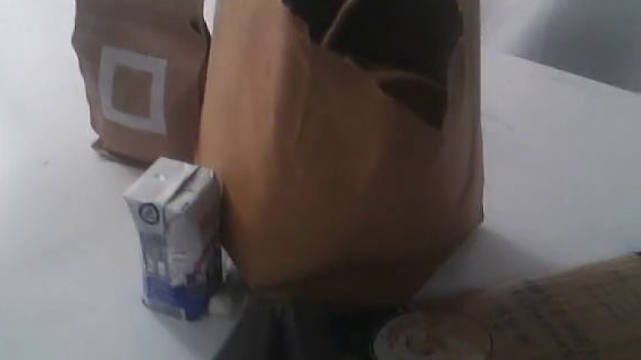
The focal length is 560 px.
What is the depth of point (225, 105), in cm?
34.0
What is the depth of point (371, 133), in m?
0.260
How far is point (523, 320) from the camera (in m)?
0.362
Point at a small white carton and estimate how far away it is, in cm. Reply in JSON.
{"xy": [173, 201], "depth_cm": 33.3}
